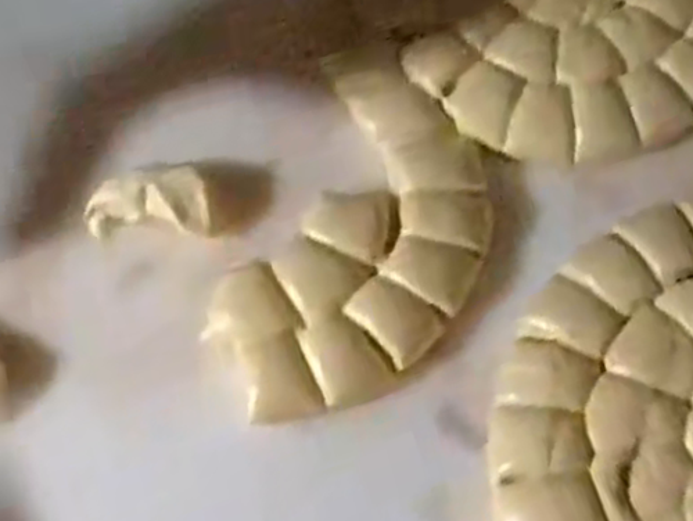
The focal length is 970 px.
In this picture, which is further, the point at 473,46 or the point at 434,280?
the point at 473,46

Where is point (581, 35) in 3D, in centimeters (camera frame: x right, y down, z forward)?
(14.8, -14.2, 60.0)

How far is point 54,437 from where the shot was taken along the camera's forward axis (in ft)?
1.777

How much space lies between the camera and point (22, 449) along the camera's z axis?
53.8 centimetres

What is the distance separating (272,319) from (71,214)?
148mm

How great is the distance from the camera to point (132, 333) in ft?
1.835

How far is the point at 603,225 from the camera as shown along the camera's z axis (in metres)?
0.559

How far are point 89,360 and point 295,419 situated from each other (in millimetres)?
123

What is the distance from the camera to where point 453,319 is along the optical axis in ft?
1.763

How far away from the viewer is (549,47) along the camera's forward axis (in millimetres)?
599

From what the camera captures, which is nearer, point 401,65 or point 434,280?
point 434,280

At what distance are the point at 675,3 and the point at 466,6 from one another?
5.61 inches

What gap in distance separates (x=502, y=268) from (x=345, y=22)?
0.190m

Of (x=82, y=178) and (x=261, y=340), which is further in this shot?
(x=82, y=178)

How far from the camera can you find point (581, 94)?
23.03 inches

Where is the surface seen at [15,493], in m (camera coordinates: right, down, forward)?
(-0.176, 0.124, 0.530)

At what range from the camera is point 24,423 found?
542 mm

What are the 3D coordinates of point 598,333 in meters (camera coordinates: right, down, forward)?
(0.138, 0.040, 0.527)

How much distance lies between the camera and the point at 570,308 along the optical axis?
0.536 meters

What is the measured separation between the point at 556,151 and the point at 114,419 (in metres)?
0.301

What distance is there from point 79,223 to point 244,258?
0.105 m
